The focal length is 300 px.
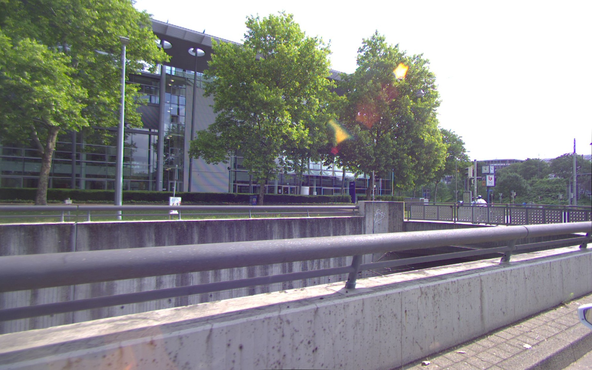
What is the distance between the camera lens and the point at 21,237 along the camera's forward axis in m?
7.12

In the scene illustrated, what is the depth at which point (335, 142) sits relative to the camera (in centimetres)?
2938

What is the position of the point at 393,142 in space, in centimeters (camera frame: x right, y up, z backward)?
(843, 382, -2692)

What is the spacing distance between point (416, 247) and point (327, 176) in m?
48.6

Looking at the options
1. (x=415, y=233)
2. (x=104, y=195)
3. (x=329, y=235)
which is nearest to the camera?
(x=329, y=235)

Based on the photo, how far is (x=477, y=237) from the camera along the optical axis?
1198cm

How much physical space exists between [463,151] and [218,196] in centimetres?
5149

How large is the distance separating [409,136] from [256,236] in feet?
75.8

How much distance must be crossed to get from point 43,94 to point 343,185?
47024 millimetres

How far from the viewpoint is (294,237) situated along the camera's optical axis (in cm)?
1090

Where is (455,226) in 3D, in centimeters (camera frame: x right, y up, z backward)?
(670, -162, -1292)

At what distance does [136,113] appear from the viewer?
20022mm

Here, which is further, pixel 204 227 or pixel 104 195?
pixel 104 195

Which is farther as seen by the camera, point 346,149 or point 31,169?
point 31,169

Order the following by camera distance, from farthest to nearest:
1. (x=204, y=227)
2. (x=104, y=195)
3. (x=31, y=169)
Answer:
1. (x=31, y=169)
2. (x=104, y=195)
3. (x=204, y=227)

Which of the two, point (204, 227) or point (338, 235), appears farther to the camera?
point (338, 235)

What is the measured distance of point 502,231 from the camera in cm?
1172

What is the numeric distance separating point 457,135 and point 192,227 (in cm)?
6265

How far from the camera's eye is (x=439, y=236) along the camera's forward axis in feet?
39.9

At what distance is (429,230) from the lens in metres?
13.4

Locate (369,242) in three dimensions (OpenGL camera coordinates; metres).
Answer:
(2.99, -2.23, -12.74)

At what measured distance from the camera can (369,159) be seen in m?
27.1

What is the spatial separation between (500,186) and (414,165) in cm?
6207
